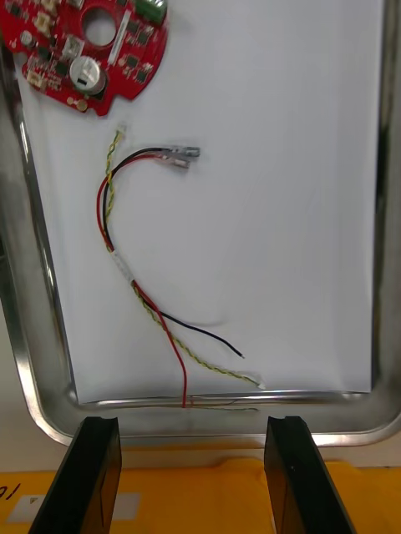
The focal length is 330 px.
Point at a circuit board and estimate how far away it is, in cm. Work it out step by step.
Pixel: (60, 58)
Opposite edges: (27, 57), (161, 57)
Size in pixels = 161 - 27 = 134 px
Real size: about 7.5 cm
Depth = focal length * real size / size in pixels = 330 * 7.5 / 134 = 18.5 cm
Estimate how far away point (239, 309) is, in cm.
22.4
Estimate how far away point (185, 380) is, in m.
0.240
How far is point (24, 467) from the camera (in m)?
0.273
